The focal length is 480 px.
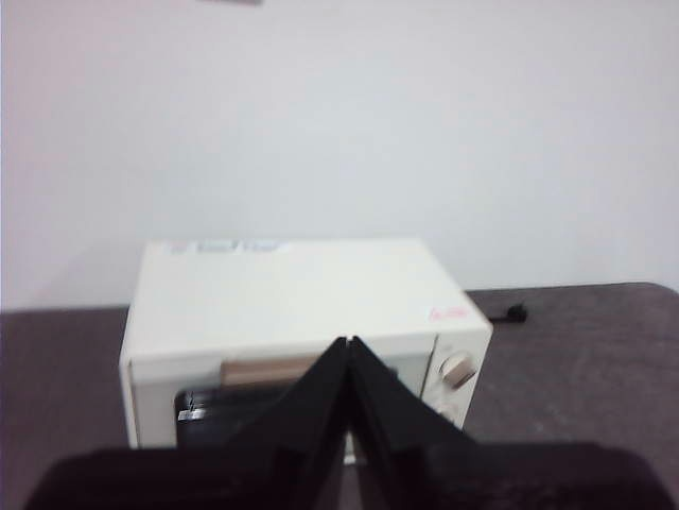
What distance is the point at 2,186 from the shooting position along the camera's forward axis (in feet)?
2.216

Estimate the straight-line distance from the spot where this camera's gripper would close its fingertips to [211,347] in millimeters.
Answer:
331

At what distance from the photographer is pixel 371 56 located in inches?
28.29

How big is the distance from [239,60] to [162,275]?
1.111ft

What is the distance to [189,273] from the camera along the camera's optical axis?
1.730ft

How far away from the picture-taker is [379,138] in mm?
784

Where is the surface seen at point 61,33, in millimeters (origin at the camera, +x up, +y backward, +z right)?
(281, -610, -362)

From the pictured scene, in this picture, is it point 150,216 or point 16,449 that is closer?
point 16,449

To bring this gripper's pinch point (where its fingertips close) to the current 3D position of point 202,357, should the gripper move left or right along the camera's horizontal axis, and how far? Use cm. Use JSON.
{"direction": "left", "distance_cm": 12.9}

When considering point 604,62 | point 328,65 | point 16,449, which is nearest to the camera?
point 16,449

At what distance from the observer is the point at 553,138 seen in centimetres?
86.4

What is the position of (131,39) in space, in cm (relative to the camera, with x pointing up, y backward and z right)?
(28.2, -63.3, -28.3)

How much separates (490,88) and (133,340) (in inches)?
25.87

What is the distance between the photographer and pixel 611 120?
875 mm

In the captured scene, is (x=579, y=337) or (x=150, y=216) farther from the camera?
(x=579, y=337)

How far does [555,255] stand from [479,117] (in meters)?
0.368

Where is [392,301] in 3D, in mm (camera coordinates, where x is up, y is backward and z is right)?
(-50, -525, 49)

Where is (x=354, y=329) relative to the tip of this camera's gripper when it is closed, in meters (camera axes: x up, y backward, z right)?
(-0.043, -0.347, 0.006)

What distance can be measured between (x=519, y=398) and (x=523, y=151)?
428mm

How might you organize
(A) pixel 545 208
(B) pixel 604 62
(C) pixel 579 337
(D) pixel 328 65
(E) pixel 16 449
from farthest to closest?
(A) pixel 545 208
(C) pixel 579 337
(B) pixel 604 62
(D) pixel 328 65
(E) pixel 16 449

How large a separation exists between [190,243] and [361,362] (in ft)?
1.686

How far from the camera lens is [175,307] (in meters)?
0.471

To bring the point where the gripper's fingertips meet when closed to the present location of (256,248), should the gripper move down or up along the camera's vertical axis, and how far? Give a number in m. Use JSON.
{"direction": "up", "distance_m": 0.039}

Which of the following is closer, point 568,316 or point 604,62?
point 604,62

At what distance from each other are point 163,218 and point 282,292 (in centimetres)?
34.2

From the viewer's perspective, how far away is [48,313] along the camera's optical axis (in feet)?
2.502

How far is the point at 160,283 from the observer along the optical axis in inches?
19.84
